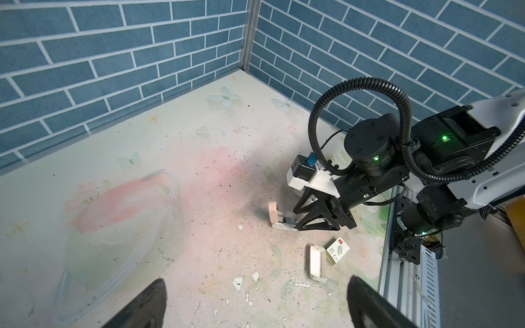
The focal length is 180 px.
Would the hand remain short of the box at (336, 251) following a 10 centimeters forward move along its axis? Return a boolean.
True
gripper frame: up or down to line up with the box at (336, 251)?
down
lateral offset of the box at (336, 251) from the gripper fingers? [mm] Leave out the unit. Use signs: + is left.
-179
